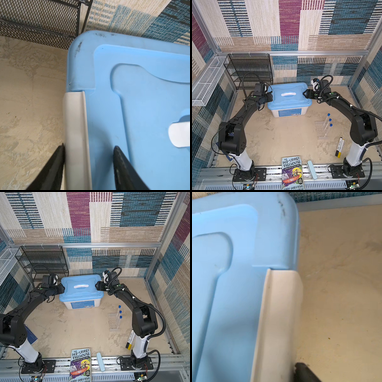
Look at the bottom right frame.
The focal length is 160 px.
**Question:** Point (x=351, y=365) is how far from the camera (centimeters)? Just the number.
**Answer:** 24.5

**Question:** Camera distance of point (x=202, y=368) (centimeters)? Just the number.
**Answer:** 9.5

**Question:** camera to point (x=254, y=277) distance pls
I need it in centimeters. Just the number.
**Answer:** 10.7

